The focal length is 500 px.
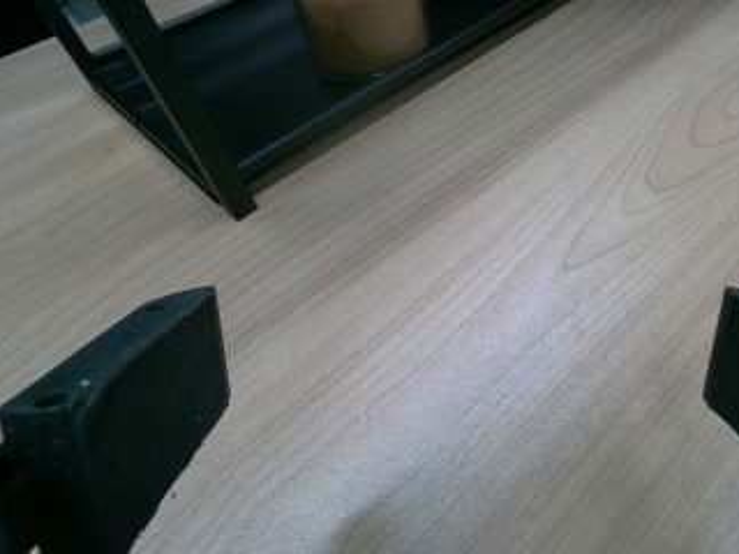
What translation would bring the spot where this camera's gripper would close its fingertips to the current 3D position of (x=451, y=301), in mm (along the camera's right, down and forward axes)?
(3, -1, 24)

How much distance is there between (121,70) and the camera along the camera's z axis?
26.1 centimetres

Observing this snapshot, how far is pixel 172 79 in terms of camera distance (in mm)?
148

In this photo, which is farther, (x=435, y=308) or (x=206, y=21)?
(x=206, y=21)

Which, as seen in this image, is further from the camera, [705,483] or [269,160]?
[269,160]

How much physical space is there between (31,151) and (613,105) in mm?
263

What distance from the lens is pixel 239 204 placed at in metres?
0.177

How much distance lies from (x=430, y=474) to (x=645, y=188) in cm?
11.0

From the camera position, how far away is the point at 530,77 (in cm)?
21.0

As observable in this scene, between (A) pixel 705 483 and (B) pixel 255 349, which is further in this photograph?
(B) pixel 255 349

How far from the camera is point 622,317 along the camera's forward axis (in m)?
0.120

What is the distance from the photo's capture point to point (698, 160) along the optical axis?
0.152m

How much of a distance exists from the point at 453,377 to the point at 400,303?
0.029m

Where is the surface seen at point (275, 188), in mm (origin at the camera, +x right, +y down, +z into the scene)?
(-35, -33, 192)

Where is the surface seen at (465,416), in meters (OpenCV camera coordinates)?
(0.022, 0.032, 0.113)

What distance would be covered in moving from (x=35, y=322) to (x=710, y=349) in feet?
0.628

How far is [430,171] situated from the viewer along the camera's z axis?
179mm

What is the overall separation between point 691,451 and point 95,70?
299mm

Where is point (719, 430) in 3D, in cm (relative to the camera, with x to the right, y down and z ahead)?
(7.1, 3.1, 9.5)

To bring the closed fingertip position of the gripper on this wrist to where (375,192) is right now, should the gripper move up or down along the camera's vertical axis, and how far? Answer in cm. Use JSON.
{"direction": "up", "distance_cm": 3.7}

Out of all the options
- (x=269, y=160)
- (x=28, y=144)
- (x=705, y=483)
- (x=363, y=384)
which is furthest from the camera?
(x=28, y=144)

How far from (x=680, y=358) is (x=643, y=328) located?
0.035ft

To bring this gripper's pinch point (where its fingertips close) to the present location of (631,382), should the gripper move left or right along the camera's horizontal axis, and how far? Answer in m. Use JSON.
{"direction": "right", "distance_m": 0.039}

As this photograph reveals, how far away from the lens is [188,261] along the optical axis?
0.174 metres

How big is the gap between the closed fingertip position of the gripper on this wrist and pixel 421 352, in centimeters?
2.0

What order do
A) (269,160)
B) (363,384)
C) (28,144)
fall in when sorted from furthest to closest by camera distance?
1. (28,144)
2. (269,160)
3. (363,384)

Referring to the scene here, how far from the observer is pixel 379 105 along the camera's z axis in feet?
0.713
